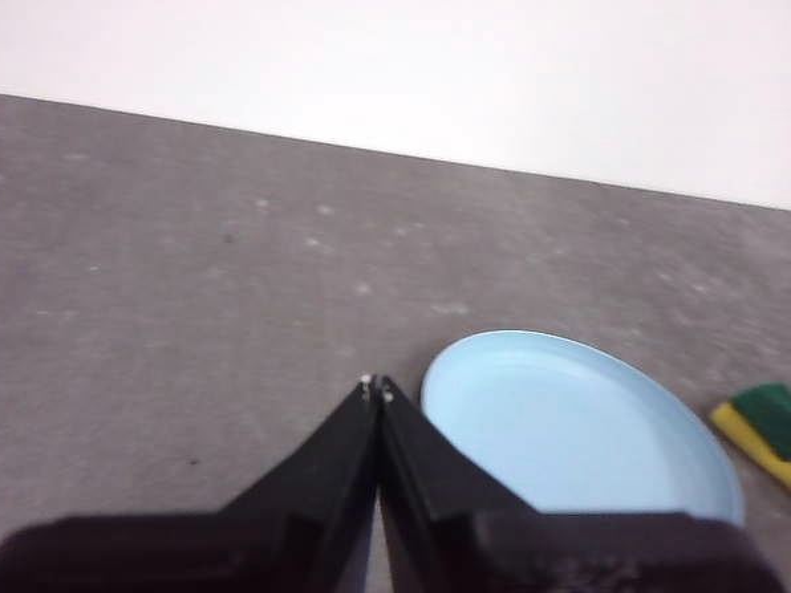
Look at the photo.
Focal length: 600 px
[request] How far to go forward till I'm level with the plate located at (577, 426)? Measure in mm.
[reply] 238
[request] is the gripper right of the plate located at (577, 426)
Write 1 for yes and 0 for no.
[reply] 0
